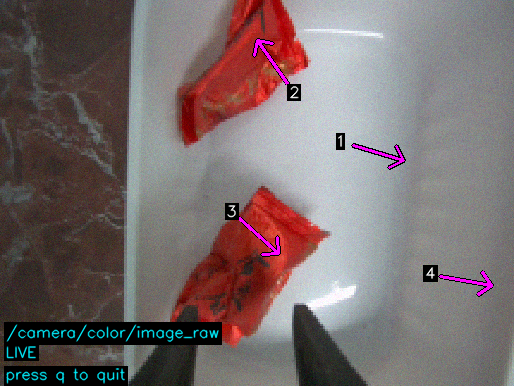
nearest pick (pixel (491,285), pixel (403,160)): pixel (491,285)
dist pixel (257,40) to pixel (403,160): 113 millimeters
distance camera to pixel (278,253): 117 millimeters
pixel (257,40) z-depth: 112 millimeters
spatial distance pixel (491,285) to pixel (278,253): 90 millimeters
